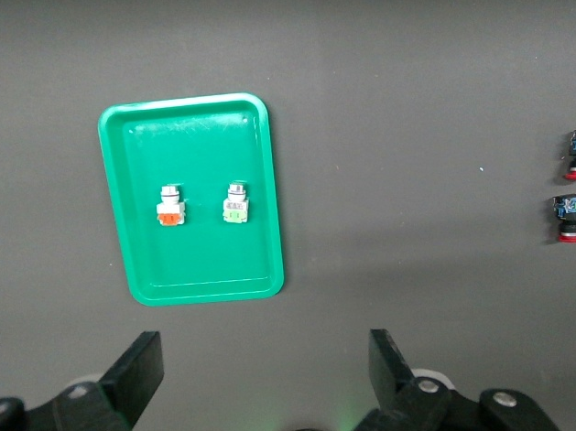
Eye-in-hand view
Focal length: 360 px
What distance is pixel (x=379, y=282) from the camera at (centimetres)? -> 61.6
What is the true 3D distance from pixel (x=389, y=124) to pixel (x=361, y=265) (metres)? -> 0.238
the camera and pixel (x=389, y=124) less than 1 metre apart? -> yes
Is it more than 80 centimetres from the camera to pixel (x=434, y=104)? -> no
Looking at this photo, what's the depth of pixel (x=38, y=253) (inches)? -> 24.4
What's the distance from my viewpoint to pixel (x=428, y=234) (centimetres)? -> 59.7
